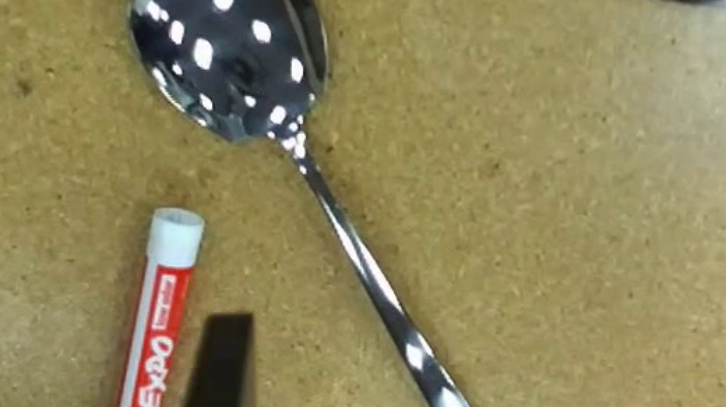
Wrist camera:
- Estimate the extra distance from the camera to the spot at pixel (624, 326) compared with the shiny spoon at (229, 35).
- 7.7 centimetres
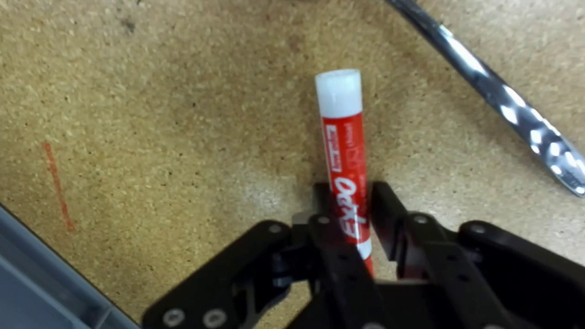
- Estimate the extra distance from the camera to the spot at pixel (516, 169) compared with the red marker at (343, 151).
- 2.5 centimetres
